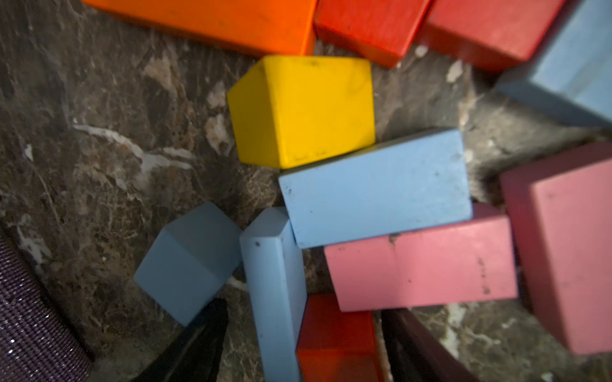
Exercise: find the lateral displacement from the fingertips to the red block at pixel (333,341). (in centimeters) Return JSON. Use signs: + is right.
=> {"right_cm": 1.2}
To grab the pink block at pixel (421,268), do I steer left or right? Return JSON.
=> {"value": "right"}
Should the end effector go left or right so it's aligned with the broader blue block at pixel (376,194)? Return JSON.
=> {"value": "right"}
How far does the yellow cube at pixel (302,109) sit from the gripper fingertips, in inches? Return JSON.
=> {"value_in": 3.1}
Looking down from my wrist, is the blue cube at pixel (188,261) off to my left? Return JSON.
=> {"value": true}
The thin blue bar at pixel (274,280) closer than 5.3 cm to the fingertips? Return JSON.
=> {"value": true}
